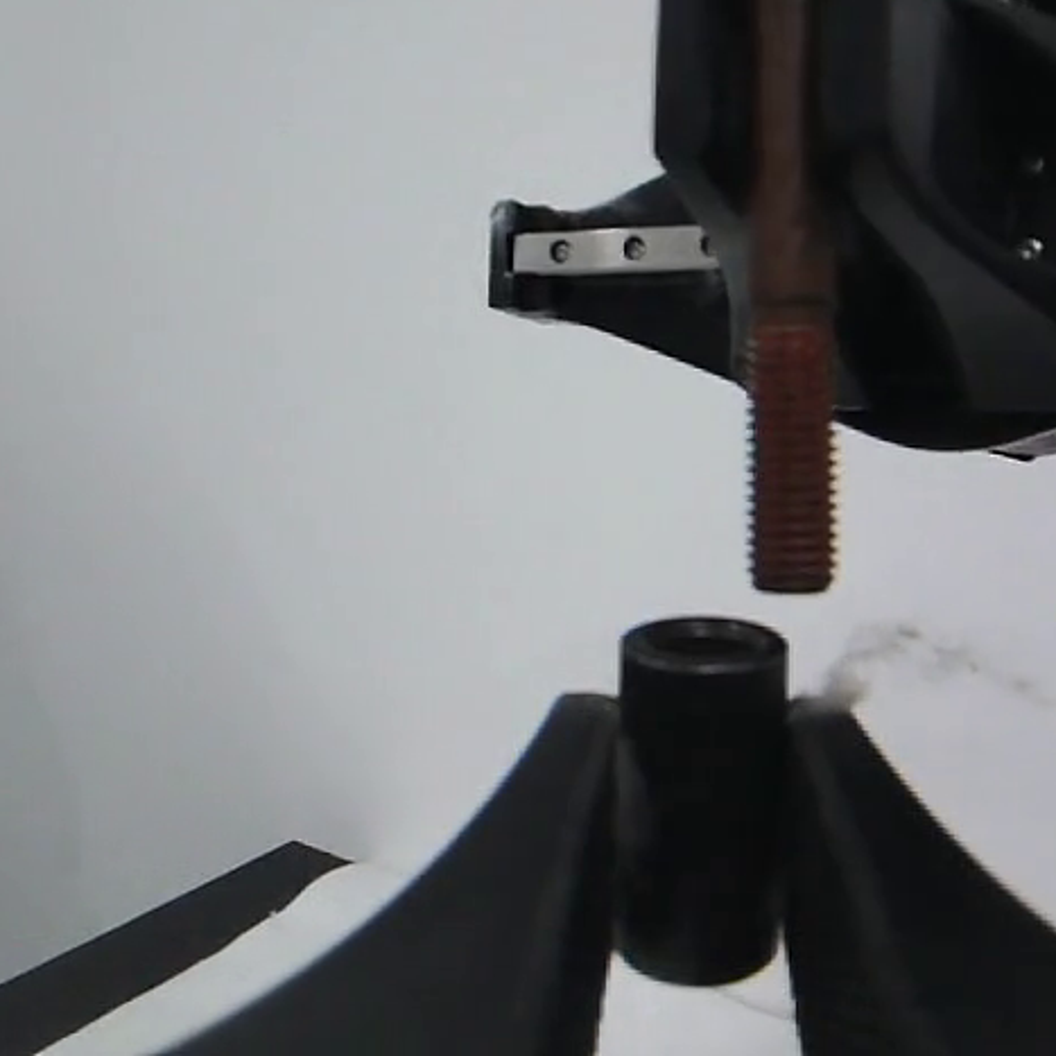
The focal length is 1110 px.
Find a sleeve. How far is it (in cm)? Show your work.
Location: (702, 840)
Edge pixels: (699, 987), (706, 618)
Span in the image = sqrt((706 - 699)^2 + (987 - 618)^2) = 369 px
Real span: about 3.6 cm
Distance = focal length * real span / span in the image = 1110 * 3.6 / 369 = 10.8 cm
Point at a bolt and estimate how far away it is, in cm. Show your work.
Location: (788, 471)
Edge pixels: (747, 282), (835, 282)
Span in the image = 835 - 747 = 88 px
Real span: about 1.0 cm
Distance = focal length * real span / span in the image = 1110 * 1.0 / 88 = 12.6 cm
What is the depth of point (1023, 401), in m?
0.176
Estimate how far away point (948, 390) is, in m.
0.184
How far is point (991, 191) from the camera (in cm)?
15.3
